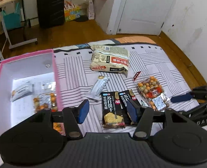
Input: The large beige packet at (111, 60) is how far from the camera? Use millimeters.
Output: 384 mm.
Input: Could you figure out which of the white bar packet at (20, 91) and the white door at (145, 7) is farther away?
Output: My answer is the white door.
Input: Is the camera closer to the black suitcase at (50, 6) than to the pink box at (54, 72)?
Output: no
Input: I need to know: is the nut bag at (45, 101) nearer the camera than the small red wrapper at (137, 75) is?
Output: yes
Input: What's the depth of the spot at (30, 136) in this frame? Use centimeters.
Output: 5 cm or so.
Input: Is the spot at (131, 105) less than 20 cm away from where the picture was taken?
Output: yes
